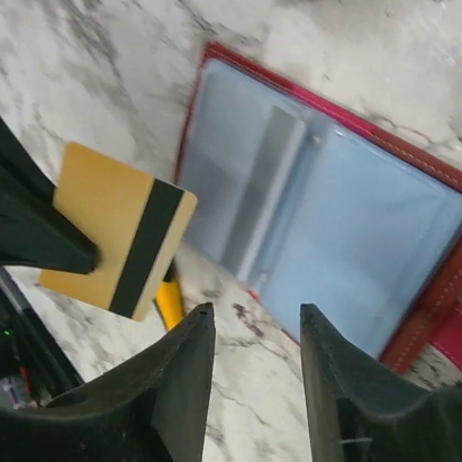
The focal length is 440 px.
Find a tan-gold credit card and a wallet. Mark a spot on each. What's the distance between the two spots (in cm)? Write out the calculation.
Tan-gold credit card: at (130, 213), depth ~ 18.3 cm
Wallet: at (323, 211), depth ~ 18.1 cm
Gap across the image ~ 8.0 cm
Depth gap = 18.3 - 18.1 = 0.2 cm
Distance = sqrt(gap across the image**2 + depth gap**2) = sqrt(8.0**2 + 0.2**2) = 8.0 cm
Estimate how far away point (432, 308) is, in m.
0.160
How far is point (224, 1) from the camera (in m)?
0.206
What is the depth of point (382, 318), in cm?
16.9
